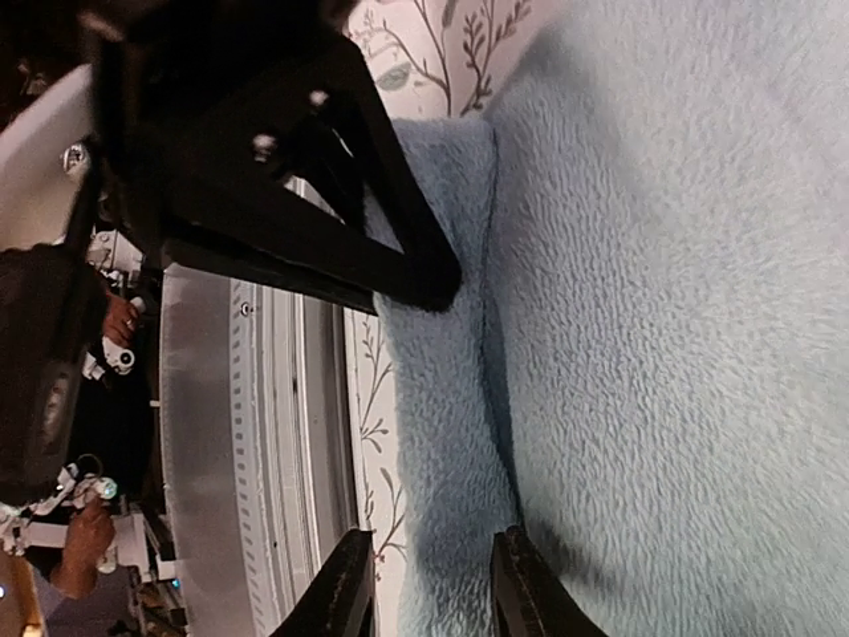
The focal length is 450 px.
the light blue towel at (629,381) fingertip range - 2 inches
